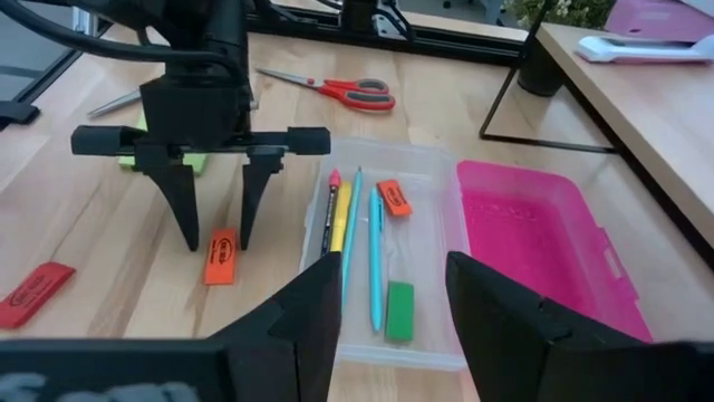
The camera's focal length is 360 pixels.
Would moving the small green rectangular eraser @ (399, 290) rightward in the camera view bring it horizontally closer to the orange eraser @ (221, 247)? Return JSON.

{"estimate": "no"}

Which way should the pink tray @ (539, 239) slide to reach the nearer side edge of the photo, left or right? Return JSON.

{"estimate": "right"}

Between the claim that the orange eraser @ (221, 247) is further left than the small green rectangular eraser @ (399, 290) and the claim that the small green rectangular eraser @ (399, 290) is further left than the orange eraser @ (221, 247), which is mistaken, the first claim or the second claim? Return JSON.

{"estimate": "the second claim"}

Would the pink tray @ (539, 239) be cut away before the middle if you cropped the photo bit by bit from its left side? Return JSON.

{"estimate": "no"}

